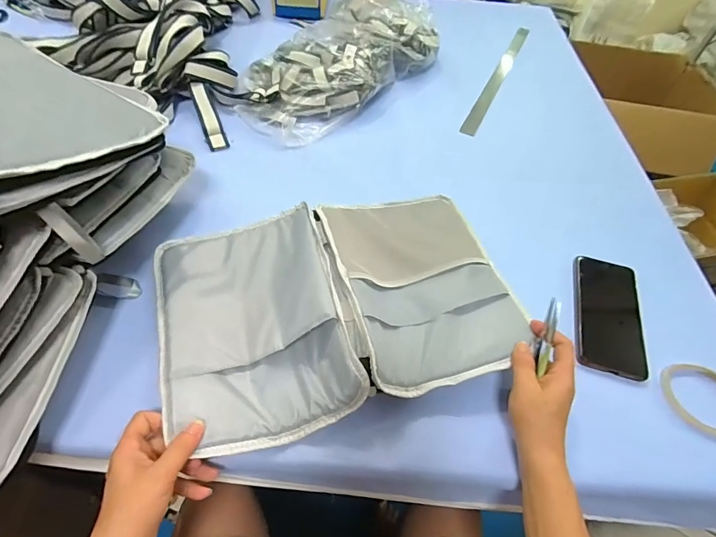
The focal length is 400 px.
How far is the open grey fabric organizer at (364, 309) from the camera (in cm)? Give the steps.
Opposite edges: (160, 399), (516, 299)
Physical size ≈ 44.1 cm
Apparent size = √((516 − 160)² + (399 − 299)²) = 370 px
Depth = focal length × physical size / apparent size = 400 × 44.1 / 370 = 47.7 cm
